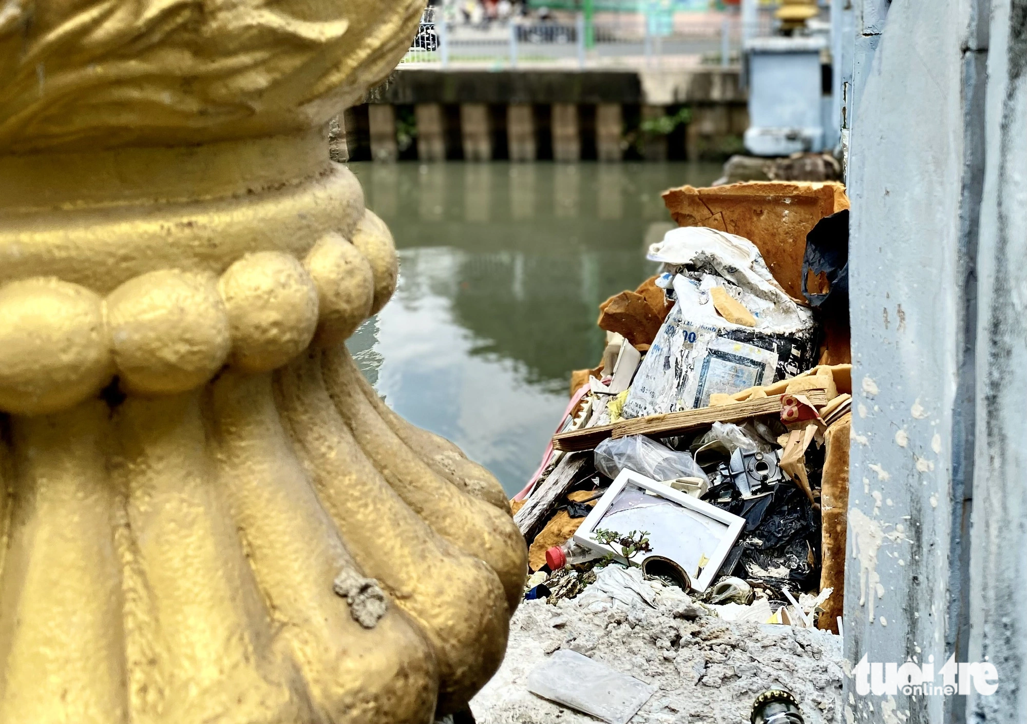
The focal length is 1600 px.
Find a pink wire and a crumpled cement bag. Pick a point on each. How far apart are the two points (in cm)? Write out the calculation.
Pink wire: at (549, 446), depth ≈ 307.2 cm
Crumpled cement bag: at (710, 335), depth ≈ 295.6 cm
Gap across the image ≈ 36.3 cm
Depth gap = 307.2 − 295.6 = 11.6 cm
Distance = √(gap across the image² + depth gap²) = √(36.3² + 11.6²) = 38.1 cm
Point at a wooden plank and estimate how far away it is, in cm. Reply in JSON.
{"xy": [678, 421], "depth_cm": 285.4}
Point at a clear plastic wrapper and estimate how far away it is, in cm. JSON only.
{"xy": [645, 460], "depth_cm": 279.5}
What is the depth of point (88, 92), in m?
1.496
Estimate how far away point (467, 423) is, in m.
3.536
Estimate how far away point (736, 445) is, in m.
2.791
